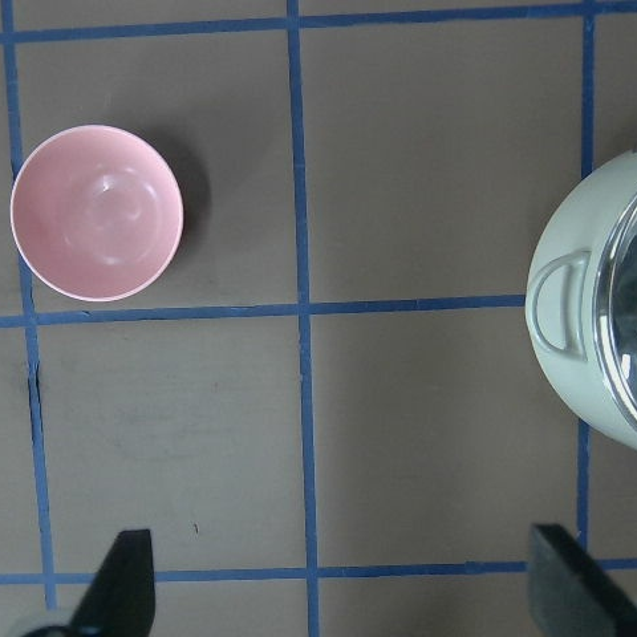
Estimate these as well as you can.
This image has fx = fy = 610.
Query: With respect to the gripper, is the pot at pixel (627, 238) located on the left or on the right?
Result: Right
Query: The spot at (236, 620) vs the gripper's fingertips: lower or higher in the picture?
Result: Lower
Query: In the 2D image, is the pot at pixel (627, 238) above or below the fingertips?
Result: Above
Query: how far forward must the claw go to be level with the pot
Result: Approximately 9.2 inches
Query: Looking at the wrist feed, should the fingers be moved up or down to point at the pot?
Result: Up
